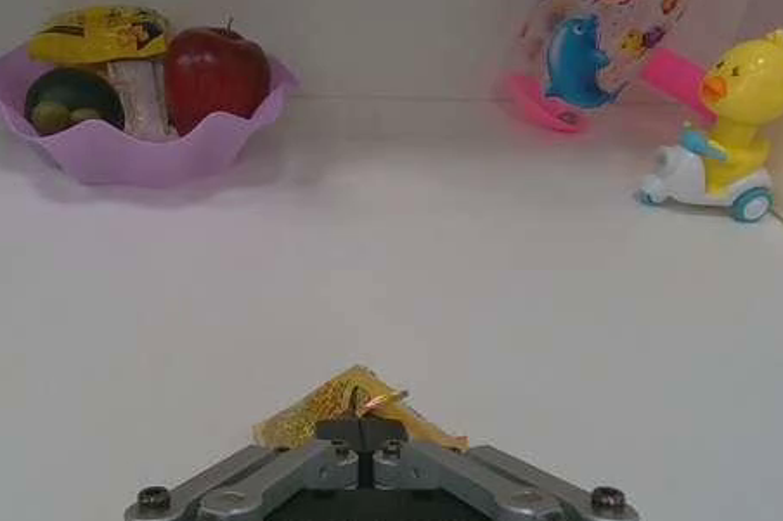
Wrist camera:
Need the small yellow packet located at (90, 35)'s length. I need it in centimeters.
9.2
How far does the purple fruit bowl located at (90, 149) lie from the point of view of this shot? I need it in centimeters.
40.6
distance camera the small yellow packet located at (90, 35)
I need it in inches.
18.3
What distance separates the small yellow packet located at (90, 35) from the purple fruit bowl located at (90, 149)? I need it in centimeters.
10.9
